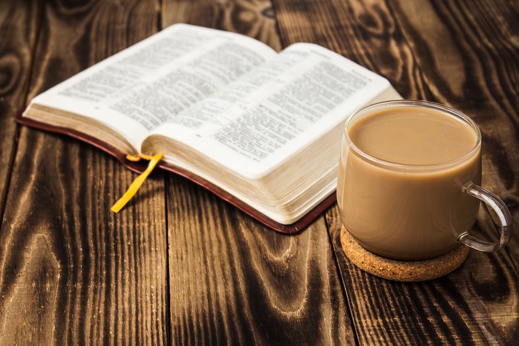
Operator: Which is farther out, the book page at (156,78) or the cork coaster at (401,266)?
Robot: Probably the book page.
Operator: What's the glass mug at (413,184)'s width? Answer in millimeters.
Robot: Maybe 120 mm.
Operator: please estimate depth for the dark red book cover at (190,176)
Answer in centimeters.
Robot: About 66.9 cm from the camera.
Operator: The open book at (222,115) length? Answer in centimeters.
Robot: Estimated 28.6 cm.
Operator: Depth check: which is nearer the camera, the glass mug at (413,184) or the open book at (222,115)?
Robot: The glass mug is closer to the camera.
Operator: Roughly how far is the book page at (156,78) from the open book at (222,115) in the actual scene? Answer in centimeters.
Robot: I get 10.4 cm.
